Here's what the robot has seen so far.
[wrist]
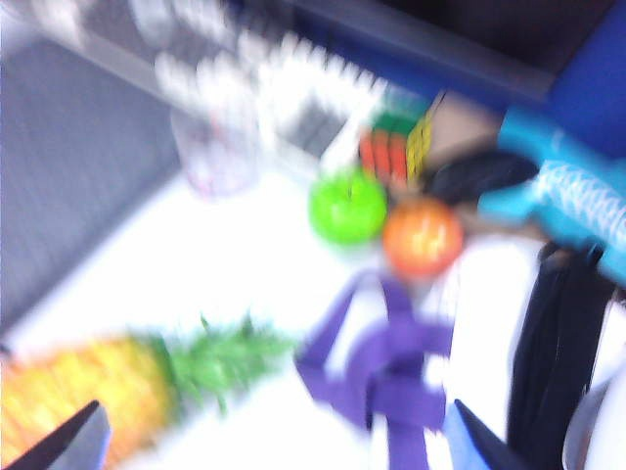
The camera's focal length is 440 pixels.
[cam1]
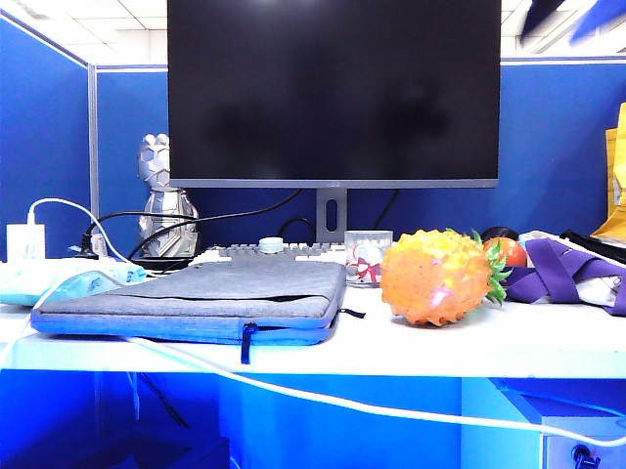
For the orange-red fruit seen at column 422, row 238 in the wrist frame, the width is 8 cm.
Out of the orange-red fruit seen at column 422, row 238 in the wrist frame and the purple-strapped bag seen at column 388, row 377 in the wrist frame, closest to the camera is the purple-strapped bag.
